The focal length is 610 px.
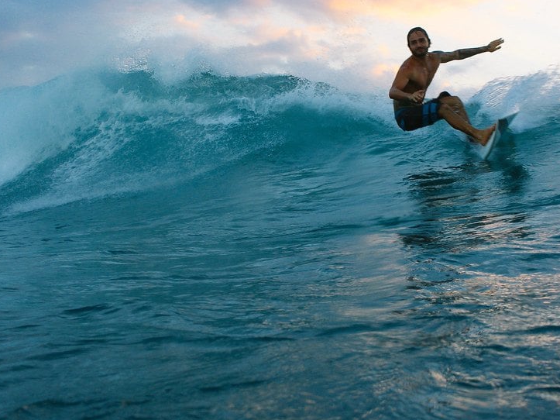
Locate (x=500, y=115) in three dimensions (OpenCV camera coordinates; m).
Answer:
(3.60, -1.53, 9.76)

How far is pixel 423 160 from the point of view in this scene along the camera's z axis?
26.9ft

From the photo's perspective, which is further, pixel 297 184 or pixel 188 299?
pixel 297 184

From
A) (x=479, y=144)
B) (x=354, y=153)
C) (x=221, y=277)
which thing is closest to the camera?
(x=221, y=277)

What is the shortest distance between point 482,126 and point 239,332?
7.75 metres

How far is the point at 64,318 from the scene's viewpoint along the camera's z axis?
3414 millimetres

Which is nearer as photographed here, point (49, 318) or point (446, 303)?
point (446, 303)

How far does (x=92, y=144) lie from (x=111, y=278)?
8.21 m

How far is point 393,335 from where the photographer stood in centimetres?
253

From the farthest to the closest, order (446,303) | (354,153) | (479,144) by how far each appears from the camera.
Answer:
(354,153)
(479,144)
(446,303)

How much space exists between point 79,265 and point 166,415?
334cm

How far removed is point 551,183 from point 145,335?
14.3 ft

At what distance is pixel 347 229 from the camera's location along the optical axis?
5.23 meters

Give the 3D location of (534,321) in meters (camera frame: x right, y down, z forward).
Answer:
(1.06, 0.46, 2.49)

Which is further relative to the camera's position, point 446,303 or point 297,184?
point 297,184

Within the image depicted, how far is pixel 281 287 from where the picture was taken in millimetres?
3642

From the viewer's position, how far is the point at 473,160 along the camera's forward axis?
24.5ft

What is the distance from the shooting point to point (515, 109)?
9.45 m

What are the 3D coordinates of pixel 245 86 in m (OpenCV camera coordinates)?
(-0.75, -2.68, 13.19)

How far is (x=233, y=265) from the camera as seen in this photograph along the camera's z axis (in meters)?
4.46

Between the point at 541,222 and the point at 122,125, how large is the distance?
31.8 ft

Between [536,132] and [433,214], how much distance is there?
12.7 ft

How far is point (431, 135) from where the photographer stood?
9.46m
